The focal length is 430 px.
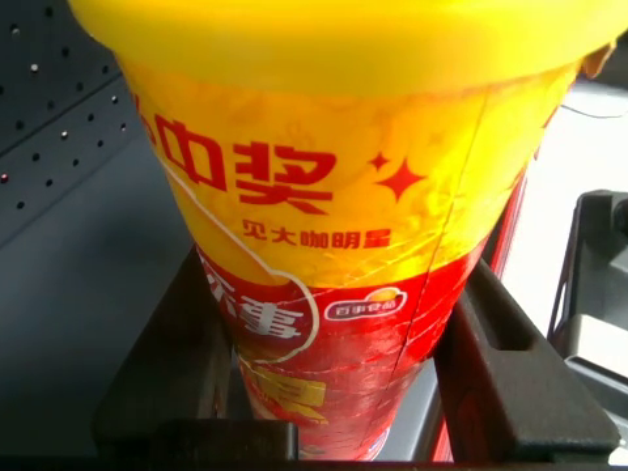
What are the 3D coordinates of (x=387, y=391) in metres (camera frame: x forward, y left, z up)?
(0.096, -0.016, -0.035)

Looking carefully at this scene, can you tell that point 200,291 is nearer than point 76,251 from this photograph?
Yes

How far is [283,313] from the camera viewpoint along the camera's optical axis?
0.231 ft

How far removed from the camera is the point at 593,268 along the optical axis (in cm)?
46.5

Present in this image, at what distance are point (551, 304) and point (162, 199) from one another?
437 millimetres

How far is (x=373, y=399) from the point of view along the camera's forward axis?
0.10 meters

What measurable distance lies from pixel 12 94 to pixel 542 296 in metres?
0.54

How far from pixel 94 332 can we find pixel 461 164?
26.3 cm

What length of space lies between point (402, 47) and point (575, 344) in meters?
0.45

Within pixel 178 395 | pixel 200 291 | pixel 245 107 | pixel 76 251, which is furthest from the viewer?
pixel 76 251

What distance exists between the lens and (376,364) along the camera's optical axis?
83mm

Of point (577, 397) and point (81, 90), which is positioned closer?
point (577, 397)

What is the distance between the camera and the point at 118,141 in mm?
357

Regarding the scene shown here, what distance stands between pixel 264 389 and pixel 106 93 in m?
0.30

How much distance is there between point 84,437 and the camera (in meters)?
0.22

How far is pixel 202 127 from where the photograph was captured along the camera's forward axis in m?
0.05

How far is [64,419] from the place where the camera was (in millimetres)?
224

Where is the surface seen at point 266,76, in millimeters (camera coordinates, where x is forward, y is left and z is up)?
(39, 4, 15)

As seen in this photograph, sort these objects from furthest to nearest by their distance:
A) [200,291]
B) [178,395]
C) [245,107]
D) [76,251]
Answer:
[76,251]
[200,291]
[178,395]
[245,107]

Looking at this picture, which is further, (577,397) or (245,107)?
(577,397)

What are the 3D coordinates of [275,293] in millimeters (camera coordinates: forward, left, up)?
(67, 6, -9)

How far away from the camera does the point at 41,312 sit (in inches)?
10.19

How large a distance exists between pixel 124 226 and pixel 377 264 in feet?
0.95
